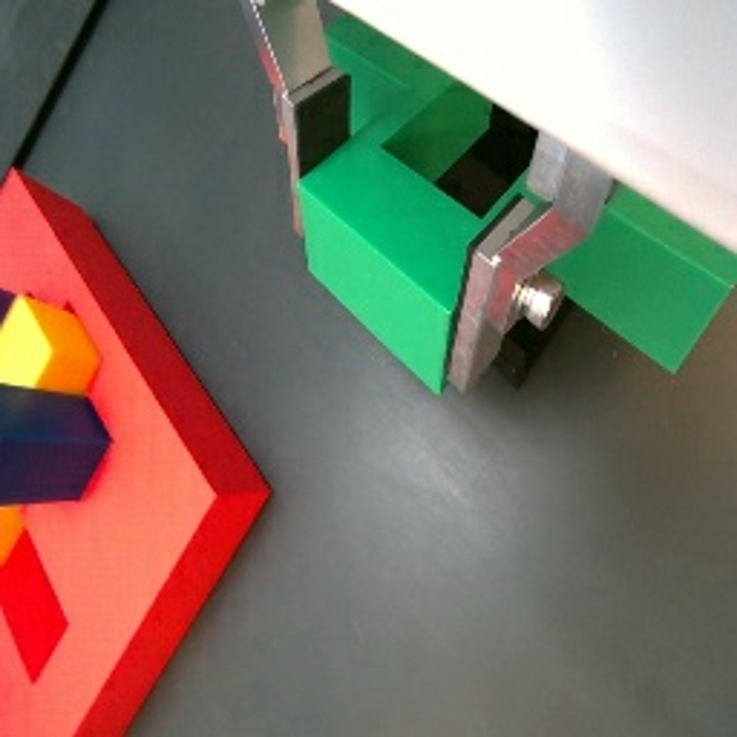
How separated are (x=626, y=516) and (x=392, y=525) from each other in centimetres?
10.7

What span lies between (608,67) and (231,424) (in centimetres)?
24.8

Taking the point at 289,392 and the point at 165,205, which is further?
the point at 165,205

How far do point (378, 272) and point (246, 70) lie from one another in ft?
0.728

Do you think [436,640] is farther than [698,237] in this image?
Yes

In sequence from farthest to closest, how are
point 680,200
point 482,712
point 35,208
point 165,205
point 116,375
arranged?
1. point 165,205
2. point 35,208
3. point 116,375
4. point 482,712
5. point 680,200

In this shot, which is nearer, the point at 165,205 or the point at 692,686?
the point at 692,686

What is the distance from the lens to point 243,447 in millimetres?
267

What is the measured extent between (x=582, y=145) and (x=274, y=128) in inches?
10.05

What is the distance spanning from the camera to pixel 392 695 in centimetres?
22.3

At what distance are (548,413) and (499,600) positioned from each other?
0.070 m

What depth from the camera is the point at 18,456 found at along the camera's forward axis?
0.197m

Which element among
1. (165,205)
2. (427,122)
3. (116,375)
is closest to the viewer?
(427,122)

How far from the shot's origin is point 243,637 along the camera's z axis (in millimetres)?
256

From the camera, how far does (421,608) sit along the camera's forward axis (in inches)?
8.81

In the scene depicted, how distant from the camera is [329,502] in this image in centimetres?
24.7

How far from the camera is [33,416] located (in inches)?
8.19

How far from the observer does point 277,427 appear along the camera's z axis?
10.38 inches

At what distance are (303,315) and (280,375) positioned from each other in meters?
0.030

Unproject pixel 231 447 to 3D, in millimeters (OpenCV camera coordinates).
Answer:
(-72, 32, 255)

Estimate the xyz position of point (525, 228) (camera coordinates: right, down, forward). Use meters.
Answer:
(0.039, -0.025, 0.106)

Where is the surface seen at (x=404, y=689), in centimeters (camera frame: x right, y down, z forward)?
(2.2, 11.8, 22.2)

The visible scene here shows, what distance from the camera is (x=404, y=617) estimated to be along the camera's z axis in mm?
226
